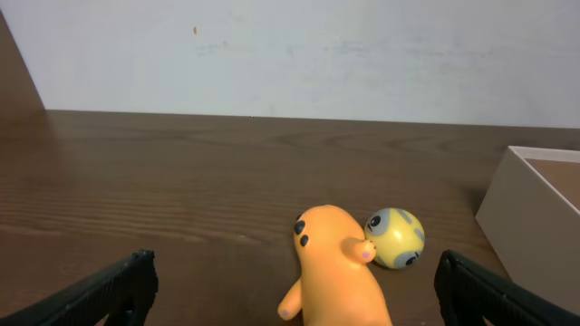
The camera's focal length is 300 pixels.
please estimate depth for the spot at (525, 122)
24.0 inches
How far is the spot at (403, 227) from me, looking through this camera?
11.1 inches
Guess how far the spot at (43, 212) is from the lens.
13.7 inches
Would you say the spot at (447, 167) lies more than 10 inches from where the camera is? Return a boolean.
true
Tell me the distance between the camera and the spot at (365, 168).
17.9 inches
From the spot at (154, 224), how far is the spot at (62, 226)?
4.0 inches
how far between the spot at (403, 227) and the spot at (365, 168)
7.2 inches
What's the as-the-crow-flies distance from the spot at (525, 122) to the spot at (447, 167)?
11.6 inches
